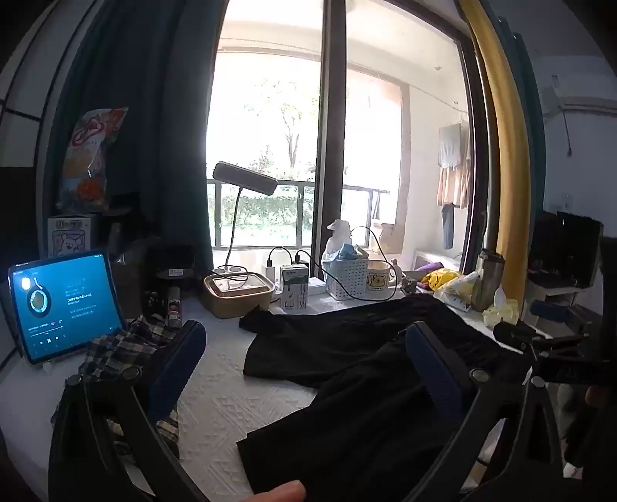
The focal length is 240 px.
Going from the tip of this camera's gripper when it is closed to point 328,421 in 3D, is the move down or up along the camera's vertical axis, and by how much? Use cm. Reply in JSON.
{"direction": "down", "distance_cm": 17.1}

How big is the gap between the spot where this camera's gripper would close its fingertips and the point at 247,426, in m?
0.219

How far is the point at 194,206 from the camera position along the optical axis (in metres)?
0.505

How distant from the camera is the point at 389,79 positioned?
1.769m

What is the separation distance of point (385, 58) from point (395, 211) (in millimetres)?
1667

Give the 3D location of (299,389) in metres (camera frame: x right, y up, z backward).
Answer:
(-0.010, -0.199, -0.312)

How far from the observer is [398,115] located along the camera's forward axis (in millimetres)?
2031

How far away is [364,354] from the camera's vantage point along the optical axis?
1.268 ft

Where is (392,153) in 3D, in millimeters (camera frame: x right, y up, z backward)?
(894, 1061, -2185)

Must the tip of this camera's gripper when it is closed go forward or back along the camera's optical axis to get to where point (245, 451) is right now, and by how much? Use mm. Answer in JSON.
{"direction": "forward", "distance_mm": 57}

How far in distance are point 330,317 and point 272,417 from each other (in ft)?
0.926

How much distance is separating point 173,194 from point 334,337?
478 mm

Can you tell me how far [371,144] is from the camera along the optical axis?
214.0 cm

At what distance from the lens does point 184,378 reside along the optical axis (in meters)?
0.083

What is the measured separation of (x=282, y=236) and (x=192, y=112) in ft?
5.907

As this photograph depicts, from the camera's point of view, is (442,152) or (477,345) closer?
(477,345)

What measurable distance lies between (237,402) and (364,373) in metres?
0.187

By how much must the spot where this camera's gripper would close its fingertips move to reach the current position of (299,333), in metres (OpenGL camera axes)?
(-0.014, -0.117, -0.313)

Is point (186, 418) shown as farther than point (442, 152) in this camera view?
No

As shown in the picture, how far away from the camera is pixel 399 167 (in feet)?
7.269

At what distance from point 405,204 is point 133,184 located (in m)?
2.388

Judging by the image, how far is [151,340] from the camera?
13.00 inches

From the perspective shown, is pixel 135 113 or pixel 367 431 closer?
pixel 367 431

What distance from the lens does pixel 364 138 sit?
2110 mm

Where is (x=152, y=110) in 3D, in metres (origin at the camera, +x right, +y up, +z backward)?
(-0.400, 0.376, -0.433)

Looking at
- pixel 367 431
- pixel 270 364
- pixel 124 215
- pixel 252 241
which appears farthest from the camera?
pixel 252 241

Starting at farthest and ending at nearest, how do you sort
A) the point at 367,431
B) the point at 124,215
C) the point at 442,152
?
the point at 442,152 → the point at 124,215 → the point at 367,431
